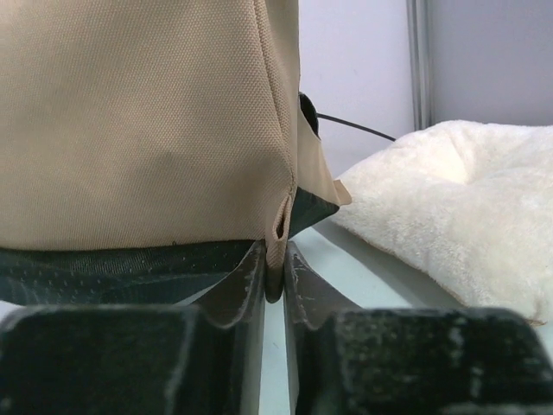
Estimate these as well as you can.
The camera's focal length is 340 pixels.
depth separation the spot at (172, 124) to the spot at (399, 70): 0.544 m.
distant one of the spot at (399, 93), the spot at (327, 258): The spot at (399, 93).
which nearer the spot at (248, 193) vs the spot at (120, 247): The spot at (248, 193).
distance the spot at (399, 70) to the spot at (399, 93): 0.045 m.
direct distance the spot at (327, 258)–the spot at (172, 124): 0.424 m.
